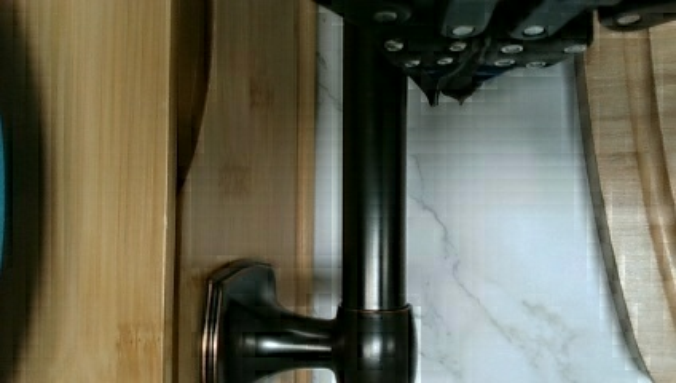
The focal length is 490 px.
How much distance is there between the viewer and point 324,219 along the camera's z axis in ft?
0.761

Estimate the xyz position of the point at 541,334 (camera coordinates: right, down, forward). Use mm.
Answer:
(87, 66, 219)

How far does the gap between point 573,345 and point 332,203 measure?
123mm

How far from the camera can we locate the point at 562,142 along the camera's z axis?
0.216m

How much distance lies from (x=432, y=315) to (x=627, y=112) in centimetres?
12.0

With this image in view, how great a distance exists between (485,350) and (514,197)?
71 millimetres

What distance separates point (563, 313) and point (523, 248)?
3.2 cm

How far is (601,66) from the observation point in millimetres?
203

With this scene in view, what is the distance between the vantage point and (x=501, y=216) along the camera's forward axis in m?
0.224

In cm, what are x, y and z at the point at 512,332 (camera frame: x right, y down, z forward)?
(7.5, 6.6, 22.2)

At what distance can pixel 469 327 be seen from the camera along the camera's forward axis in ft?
0.743

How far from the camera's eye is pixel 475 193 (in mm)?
226

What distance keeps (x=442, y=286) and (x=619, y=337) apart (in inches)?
2.99

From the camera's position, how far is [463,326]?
227mm

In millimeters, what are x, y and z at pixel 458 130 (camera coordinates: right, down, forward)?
(52, -26, 225)

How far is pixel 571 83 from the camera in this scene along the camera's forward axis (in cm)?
21.5

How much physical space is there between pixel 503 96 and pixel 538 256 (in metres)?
0.073

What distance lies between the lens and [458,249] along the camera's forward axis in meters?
0.228
